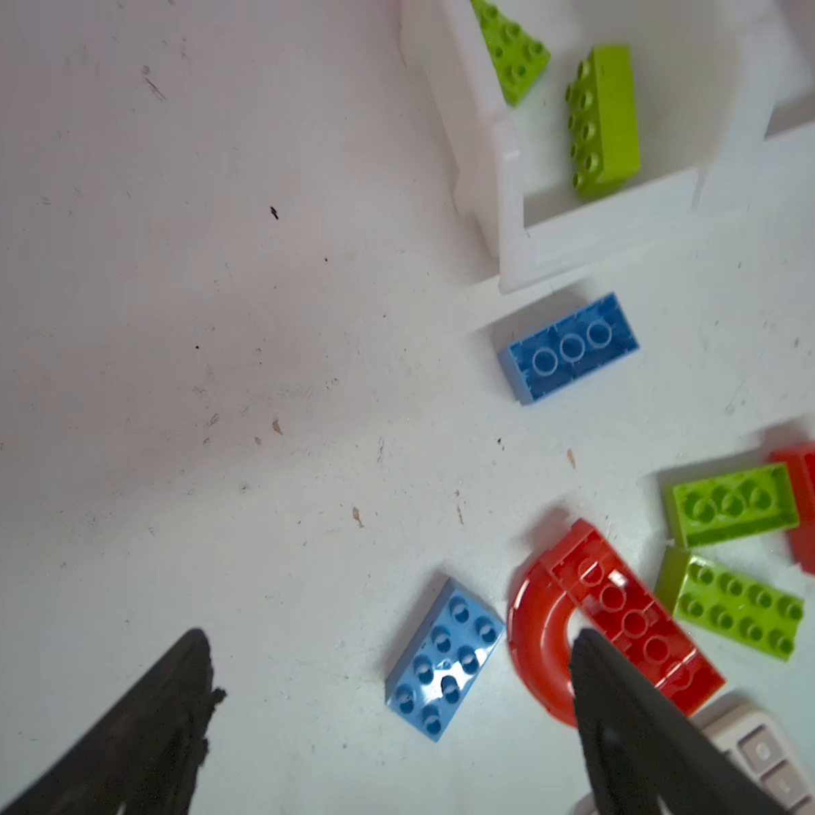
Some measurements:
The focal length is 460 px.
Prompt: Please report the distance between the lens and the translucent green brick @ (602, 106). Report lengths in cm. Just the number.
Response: 23.5

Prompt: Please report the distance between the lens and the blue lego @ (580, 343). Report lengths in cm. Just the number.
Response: 24.0

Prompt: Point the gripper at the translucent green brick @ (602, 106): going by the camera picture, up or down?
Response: up

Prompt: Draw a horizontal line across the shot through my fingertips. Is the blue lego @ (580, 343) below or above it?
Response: above

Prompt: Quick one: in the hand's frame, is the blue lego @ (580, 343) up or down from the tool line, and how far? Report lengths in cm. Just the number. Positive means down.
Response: -0.5

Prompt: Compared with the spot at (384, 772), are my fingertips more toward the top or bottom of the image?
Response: top

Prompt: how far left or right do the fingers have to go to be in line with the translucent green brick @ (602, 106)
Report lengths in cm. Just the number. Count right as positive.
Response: 11.2

